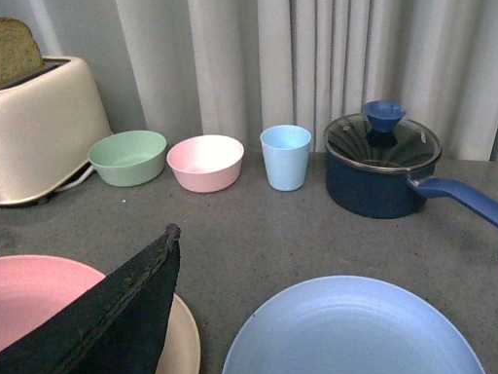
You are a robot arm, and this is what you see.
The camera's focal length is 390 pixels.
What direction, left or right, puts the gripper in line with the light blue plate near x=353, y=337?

Right.

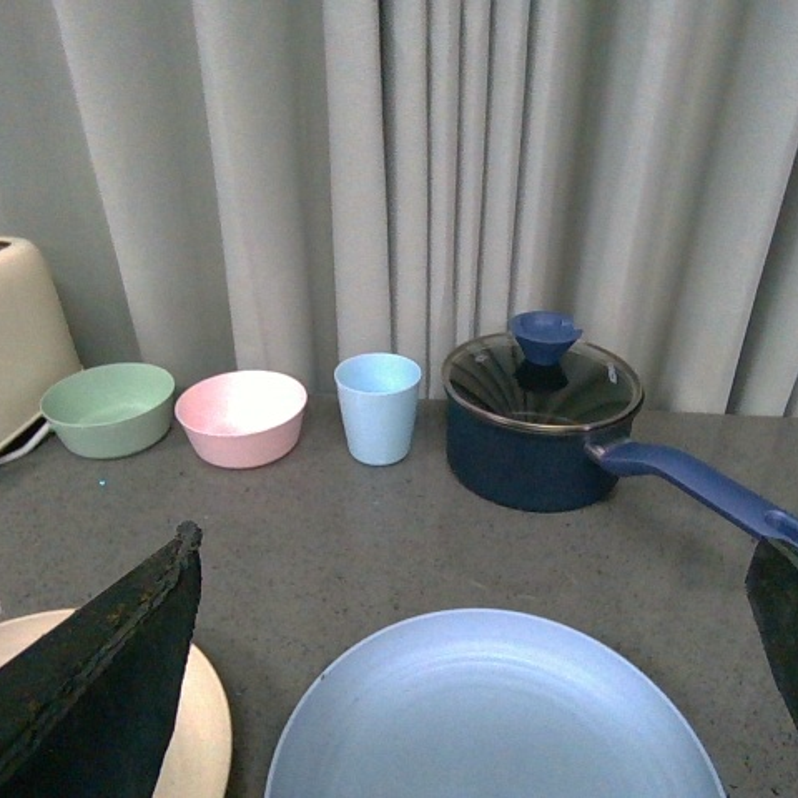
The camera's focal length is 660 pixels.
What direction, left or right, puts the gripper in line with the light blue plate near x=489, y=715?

Right.

